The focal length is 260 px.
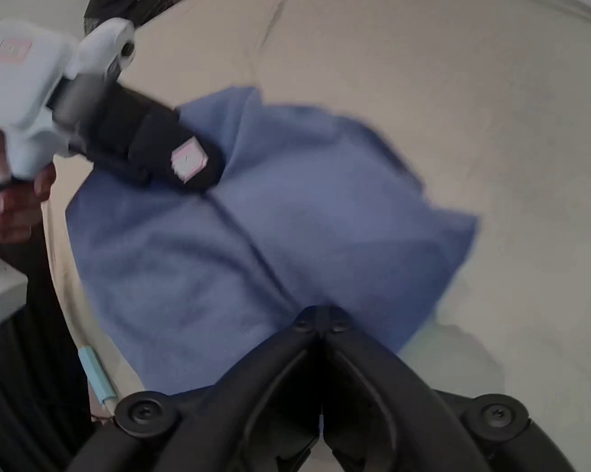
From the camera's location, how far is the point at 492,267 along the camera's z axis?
12.6 cm

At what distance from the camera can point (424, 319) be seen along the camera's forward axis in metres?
0.123

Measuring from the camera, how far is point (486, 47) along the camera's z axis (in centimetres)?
18.9

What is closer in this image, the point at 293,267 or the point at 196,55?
the point at 293,267

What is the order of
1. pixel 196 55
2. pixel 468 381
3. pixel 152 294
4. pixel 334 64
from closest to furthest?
pixel 468 381 < pixel 152 294 < pixel 334 64 < pixel 196 55

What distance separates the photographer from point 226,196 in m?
0.154

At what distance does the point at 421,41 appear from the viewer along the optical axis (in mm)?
213

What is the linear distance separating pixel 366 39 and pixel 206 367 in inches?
13.66

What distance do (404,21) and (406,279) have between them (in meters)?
0.340

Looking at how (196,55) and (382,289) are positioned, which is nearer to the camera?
(382,289)

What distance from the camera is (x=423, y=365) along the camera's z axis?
12.0cm

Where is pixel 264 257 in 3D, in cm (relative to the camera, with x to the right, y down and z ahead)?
(-1.7, 1.2, 14.0)

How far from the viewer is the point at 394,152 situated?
0.545 ft

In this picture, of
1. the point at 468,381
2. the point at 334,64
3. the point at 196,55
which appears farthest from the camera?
the point at 196,55

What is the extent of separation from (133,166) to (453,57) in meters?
0.314

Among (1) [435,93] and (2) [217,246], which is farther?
(1) [435,93]

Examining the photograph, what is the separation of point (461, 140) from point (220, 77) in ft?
0.905

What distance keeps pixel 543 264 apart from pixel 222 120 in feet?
0.813

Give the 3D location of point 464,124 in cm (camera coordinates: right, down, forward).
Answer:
(13.7, -8.8, 16.3)

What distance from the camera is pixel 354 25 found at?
25.0cm

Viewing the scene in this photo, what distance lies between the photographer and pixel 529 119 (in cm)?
14.8

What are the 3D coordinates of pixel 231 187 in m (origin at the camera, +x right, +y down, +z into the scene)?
(-0.040, -0.029, 0.155)

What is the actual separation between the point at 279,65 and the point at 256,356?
0.927 feet
